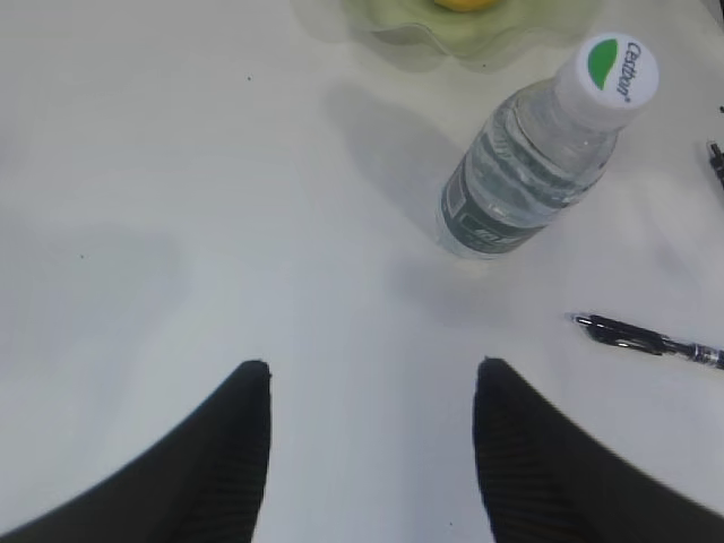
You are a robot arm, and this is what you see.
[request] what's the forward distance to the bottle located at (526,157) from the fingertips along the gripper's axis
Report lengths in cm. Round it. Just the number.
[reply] 14
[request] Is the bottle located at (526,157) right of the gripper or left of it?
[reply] right
